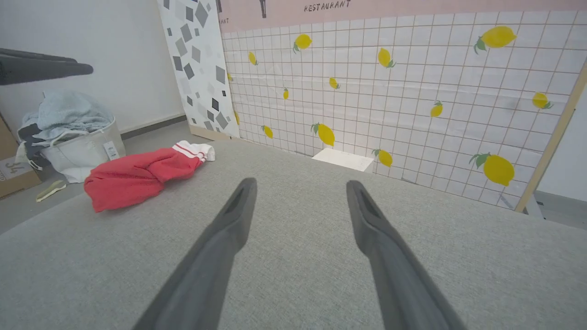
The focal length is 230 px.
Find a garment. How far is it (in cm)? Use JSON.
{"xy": [125, 181], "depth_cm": 31.4}
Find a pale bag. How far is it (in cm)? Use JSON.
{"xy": [74, 156], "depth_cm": 109.8}
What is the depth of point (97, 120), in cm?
117.6
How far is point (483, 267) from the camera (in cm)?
20.5
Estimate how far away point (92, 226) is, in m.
0.29
